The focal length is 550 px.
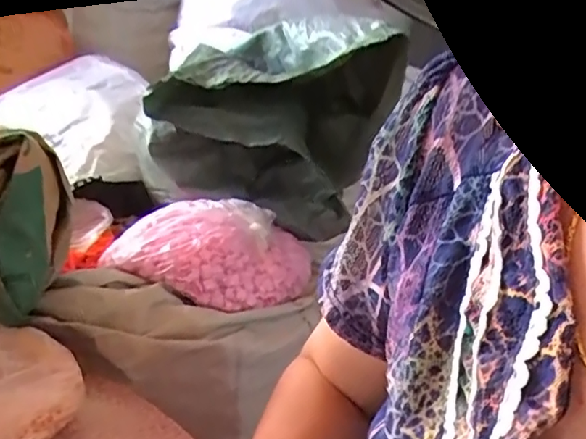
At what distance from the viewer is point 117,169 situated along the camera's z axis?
1.125m

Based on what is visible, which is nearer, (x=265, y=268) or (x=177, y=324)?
(x=177, y=324)

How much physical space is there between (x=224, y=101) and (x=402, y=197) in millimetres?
619

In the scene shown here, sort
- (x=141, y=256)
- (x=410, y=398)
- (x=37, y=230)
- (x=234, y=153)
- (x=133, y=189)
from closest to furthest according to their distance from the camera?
(x=410, y=398)
(x=37, y=230)
(x=141, y=256)
(x=234, y=153)
(x=133, y=189)

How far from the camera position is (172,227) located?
2.605 feet

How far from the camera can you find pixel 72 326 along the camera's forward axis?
2.103 ft

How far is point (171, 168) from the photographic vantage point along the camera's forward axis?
95.7 cm

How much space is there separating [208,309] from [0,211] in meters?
0.274

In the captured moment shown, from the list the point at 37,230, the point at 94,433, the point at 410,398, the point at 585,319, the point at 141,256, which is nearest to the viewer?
the point at 585,319

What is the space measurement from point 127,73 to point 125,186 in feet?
1.478

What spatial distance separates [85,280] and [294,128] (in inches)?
15.74

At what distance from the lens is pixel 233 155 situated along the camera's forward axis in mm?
1058

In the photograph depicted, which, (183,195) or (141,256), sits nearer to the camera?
(141,256)

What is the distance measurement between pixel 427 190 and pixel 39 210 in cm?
49.7

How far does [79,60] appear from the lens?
164.1 cm

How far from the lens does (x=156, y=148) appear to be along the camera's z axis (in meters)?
0.954

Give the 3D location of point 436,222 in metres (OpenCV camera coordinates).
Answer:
(0.071, 0.002, 0.274)

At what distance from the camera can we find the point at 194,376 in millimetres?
660

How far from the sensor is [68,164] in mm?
1229

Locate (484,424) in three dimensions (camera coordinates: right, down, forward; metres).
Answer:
(0.067, 0.071, 0.192)

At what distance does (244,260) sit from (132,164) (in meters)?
0.492

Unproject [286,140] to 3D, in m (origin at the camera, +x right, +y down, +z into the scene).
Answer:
(-0.011, -0.125, 0.867)

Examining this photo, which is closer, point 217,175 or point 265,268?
point 265,268
